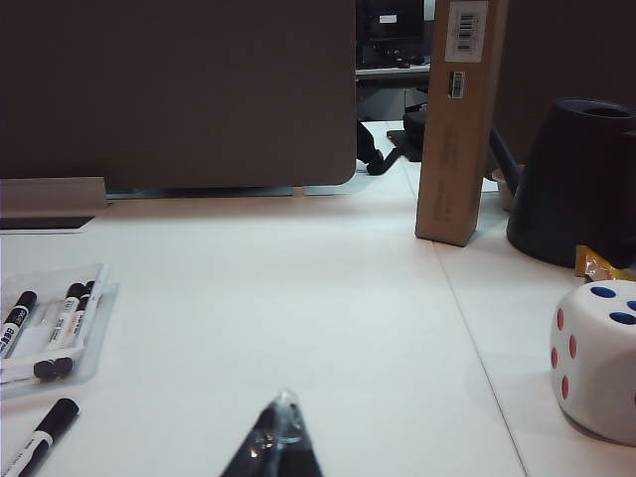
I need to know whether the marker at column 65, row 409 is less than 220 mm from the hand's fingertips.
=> no
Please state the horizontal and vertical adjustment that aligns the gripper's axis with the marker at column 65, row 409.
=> left: 182 mm; down: 198 mm
